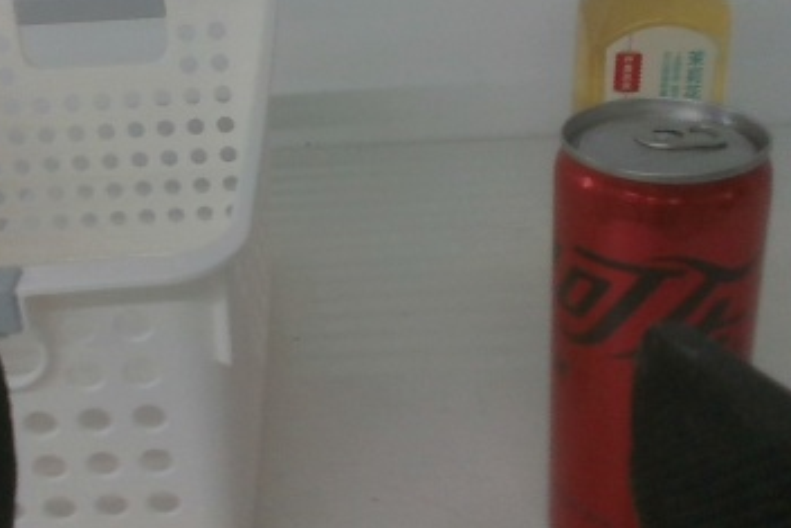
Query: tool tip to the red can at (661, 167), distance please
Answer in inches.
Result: approx 6.8 in
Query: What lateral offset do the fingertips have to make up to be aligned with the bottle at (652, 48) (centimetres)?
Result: 14.7 cm to the right or so.
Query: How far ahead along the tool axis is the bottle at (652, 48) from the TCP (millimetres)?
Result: Approximately 307 mm.
